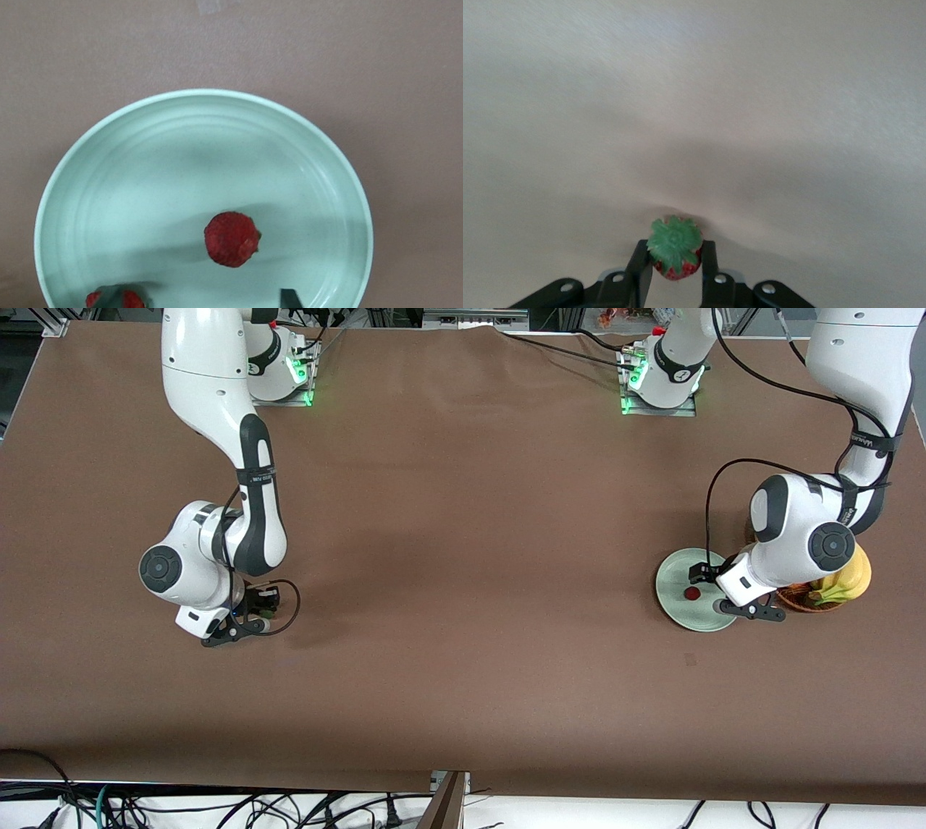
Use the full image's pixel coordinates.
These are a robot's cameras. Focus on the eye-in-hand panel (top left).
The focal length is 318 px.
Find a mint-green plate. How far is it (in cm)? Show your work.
Location: (300, 169)
Edge pixels: (35, 231), (372, 231)
Apparent size = 372 - 35 = 337 px
Real size ~ 19.3 cm
Distance = focal length * real size / apparent size = 318 * 19.3 / 337 = 18.2 cm
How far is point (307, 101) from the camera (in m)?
0.19
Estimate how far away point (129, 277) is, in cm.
20.9
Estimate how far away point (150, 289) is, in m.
0.21
